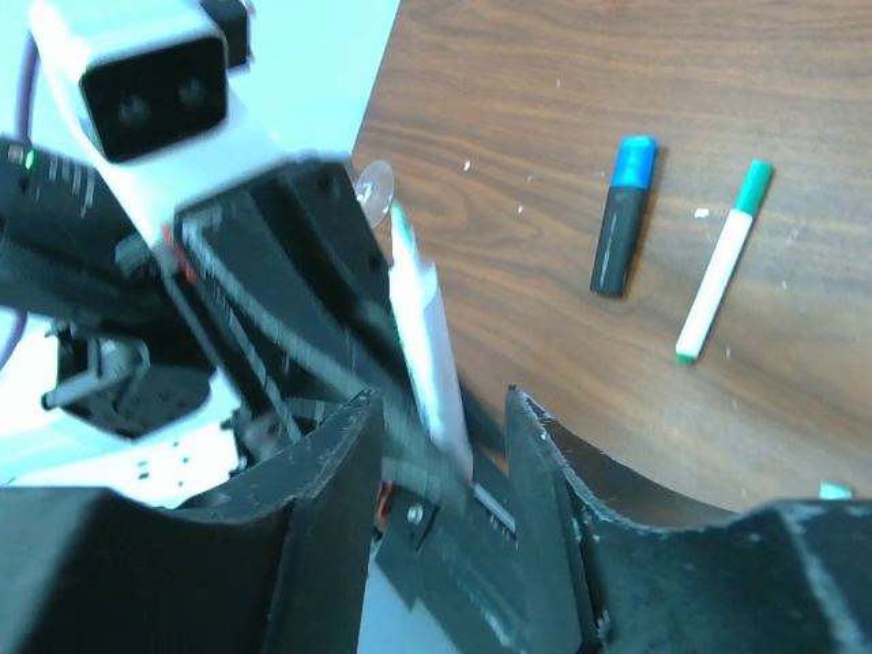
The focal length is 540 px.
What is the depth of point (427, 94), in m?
0.560
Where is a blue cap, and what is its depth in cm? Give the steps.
Position in the image: (634, 166)
Endpoints: (629, 186), (639, 136)
Span in pixels = sqrt((639 - 629)^2 + (186 - 136)^2) = 51 px
Real span: about 3.4 cm
Depth = focal length * real span / span in pixels = 540 * 3.4 / 51 = 36.0 cm
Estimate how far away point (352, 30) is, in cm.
63.3
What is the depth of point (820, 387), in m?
0.272
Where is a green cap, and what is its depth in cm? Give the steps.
Position in the image: (758, 177)
Endpoints: (744, 211), (765, 161)
Span in pixels = sqrt((765 - 744)^2 + (211 - 161)^2) = 54 px
Real span: about 3.0 cm
Depth = focal length * real span / span in pixels = 540 * 3.0 / 54 = 30.0 cm
